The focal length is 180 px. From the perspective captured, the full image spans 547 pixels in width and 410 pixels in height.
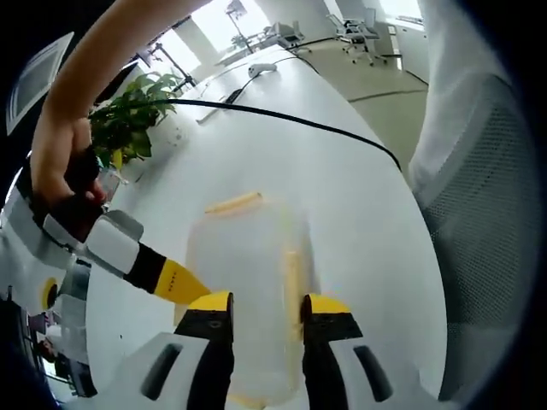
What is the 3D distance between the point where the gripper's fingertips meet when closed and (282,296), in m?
0.071

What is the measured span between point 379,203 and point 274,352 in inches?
7.92

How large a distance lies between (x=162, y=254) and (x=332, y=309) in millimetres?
333

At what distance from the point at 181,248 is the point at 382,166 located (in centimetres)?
33.7

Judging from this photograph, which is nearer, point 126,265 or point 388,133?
point 126,265

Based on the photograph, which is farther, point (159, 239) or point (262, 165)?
point (159, 239)

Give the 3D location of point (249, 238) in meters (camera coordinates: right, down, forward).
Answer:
(-0.030, 0.036, 0.234)

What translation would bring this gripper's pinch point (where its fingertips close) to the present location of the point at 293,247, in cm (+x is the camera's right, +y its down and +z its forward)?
(2.7, -1.0, 7.8)

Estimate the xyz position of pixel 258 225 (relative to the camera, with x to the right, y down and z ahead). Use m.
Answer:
(-0.018, 0.019, 0.238)

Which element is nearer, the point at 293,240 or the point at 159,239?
the point at 293,240

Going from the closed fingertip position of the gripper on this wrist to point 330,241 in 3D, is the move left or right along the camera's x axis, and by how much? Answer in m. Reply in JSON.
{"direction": "right", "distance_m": 0.066}

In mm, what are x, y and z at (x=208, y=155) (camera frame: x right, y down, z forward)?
(-152, -134, 399)

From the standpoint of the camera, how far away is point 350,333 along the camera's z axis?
63 millimetres

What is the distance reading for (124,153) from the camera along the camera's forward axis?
0.382 m

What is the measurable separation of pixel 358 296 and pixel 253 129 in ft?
1.185

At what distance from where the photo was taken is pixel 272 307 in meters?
0.177

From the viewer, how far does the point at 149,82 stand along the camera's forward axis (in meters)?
0.380

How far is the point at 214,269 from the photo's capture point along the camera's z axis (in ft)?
0.754

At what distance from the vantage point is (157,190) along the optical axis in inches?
17.82

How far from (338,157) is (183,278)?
233 millimetres

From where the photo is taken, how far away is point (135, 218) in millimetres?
459

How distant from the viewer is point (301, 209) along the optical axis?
22.2cm

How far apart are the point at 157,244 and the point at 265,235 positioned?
260 millimetres

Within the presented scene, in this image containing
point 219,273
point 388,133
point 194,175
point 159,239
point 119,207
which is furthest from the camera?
point 388,133

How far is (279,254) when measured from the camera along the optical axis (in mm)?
206

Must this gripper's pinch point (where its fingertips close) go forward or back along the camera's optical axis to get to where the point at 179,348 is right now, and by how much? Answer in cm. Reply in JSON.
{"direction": "back", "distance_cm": 7.5}

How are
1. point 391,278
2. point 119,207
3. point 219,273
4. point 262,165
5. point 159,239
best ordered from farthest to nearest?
point 119,207 > point 159,239 > point 262,165 > point 219,273 > point 391,278
